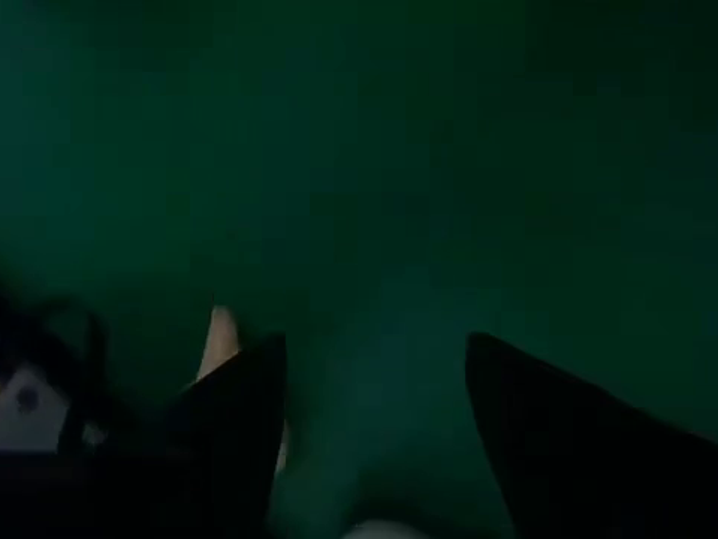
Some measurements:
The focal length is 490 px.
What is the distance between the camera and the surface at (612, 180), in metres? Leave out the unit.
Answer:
0.176
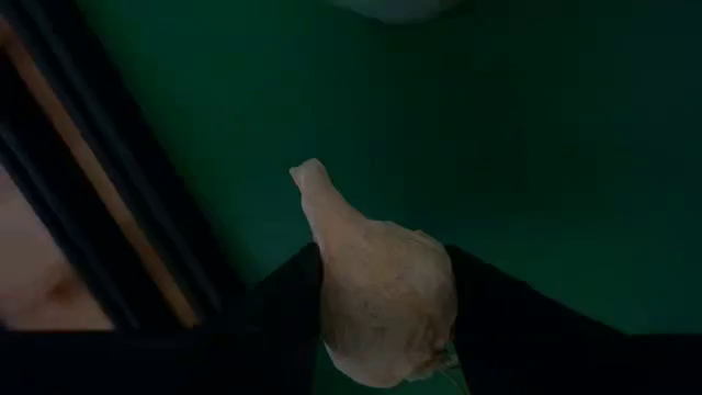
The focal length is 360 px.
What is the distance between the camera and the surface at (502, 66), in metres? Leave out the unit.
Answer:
0.134
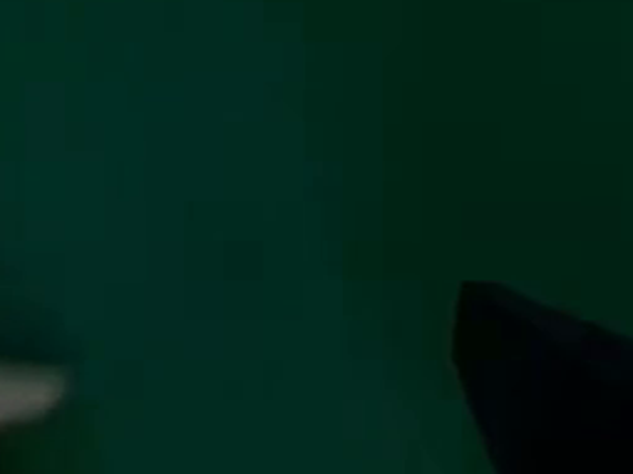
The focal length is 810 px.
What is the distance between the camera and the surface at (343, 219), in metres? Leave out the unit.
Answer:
0.184
